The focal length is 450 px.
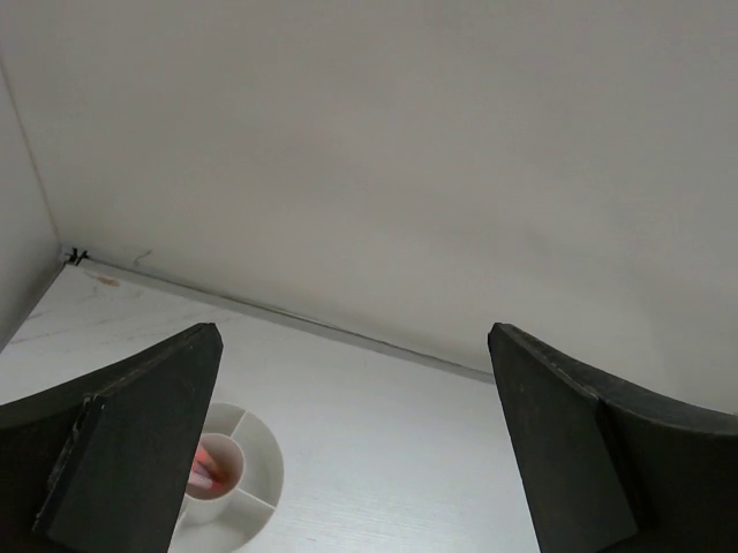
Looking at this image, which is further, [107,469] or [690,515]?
[107,469]

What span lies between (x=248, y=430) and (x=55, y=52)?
0.42m

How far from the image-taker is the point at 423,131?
0.45 m

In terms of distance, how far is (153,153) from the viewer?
0.50m

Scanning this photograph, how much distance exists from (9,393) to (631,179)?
0.71 meters

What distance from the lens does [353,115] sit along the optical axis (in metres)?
0.44

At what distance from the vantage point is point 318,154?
48.2 cm

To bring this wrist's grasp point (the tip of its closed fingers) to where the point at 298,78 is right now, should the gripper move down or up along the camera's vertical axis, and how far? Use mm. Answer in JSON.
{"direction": "up", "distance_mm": 208}

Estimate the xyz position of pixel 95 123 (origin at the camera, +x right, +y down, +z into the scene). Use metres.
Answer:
(-0.299, -0.172, 0.481)

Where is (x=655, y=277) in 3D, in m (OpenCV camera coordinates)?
(0.358, -0.007, 0.566)

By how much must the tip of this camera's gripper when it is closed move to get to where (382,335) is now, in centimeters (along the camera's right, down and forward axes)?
(2.2, 6.9, 57.6)

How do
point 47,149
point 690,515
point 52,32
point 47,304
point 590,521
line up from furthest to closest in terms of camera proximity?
point 47,304 → point 47,149 → point 52,32 → point 590,521 → point 690,515

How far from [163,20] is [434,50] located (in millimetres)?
239

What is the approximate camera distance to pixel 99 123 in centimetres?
48.0

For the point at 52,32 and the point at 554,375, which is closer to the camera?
the point at 554,375

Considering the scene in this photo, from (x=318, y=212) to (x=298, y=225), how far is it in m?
0.04

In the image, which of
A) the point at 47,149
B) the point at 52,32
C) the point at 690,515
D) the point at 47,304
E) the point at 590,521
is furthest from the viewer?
the point at 47,304

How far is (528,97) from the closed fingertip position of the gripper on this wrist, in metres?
0.35

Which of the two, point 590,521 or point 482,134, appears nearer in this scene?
point 590,521

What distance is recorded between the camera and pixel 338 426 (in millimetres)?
609

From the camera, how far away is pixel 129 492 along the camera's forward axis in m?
0.10

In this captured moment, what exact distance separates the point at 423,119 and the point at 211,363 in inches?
14.30

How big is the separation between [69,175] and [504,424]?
697mm

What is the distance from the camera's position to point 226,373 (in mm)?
599

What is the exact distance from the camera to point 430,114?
0.43 m

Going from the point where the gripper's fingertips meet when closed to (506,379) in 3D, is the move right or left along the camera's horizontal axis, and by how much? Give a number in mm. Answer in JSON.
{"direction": "right", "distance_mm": 46}

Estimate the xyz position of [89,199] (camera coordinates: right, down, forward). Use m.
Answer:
(-0.359, -0.106, 0.567)
